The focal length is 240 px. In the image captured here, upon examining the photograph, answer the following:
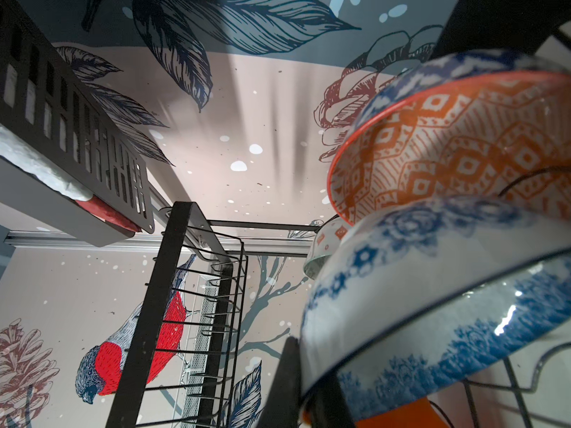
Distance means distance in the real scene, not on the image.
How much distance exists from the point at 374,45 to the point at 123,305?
0.827 meters

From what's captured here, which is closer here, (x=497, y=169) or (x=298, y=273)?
(x=497, y=169)

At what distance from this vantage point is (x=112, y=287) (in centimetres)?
73.5

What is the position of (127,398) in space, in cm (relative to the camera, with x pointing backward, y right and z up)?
(-17.0, -10.4, -11.4)

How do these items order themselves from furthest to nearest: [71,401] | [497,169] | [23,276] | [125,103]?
[23,276]
[71,401]
[125,103]
[497,169]

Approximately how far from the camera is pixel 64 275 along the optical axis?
0.747 m

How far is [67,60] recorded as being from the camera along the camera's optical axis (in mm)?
301

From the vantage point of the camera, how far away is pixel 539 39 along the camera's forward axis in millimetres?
103

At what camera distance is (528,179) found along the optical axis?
117 millimetres

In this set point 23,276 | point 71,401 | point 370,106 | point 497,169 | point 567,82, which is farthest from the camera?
point 23,276

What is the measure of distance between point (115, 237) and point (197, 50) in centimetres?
22.5

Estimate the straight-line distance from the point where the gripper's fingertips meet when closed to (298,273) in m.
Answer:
0.665

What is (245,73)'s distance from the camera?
292 millimetres

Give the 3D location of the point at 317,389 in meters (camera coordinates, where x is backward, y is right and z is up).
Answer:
(-0.067, 0.009, -0.045)

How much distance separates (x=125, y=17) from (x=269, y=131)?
0.632 feet

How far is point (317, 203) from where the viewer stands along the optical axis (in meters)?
0.549

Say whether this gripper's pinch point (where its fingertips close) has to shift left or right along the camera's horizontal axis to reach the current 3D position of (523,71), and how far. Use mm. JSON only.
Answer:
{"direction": "right", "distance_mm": 62}

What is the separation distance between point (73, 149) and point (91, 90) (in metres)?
0.168

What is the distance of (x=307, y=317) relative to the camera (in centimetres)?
7.8

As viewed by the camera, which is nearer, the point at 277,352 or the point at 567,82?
the point at 567,82

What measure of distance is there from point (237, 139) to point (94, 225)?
8.42 inches

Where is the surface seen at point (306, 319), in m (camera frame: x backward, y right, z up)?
(-0.080, 0.007, -0.033)

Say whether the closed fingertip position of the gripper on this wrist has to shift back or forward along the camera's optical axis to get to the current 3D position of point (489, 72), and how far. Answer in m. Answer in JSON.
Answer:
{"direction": "back", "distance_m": 0.027}

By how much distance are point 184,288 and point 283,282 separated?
0.944ft

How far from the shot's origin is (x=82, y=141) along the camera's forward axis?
23.7 cm

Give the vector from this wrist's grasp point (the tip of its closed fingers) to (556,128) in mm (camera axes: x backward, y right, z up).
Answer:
(-2, 114, 85)

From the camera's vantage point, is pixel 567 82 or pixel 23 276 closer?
pixel 567 82
